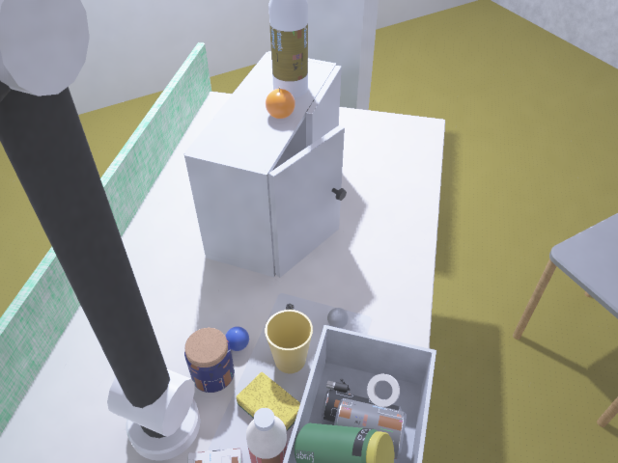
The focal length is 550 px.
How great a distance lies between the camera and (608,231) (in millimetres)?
1740

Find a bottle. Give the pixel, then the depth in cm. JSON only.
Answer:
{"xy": [266, 438], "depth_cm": 81.0}

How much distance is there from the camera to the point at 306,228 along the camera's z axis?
1.190 metres

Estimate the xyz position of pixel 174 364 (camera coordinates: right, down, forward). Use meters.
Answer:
(-0.262, 0.258, 1.069)

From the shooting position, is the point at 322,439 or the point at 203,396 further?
the point at 203,396

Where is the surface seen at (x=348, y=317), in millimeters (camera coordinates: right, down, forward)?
(79, 175, 1110)

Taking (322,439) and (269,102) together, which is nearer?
(322,439)

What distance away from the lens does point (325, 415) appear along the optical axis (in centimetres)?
95.6

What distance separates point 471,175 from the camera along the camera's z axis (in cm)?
262.8

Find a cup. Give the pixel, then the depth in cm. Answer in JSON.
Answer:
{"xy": [289, 336], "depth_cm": 107.0}

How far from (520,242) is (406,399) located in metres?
1.520

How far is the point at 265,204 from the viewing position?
1060 millimetres

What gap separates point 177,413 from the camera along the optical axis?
34.82 inches

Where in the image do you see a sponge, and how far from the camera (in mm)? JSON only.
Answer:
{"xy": [268, 397], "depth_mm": 989}

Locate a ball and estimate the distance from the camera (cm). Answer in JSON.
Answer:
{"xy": [338, 317], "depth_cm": 109.5}

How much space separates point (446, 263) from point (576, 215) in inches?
27.02

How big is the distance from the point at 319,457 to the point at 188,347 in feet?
1.010

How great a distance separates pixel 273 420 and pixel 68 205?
43.4cm

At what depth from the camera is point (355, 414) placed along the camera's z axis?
880 mm

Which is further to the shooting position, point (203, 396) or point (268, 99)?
point (268, 99)

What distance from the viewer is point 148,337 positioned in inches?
29.73
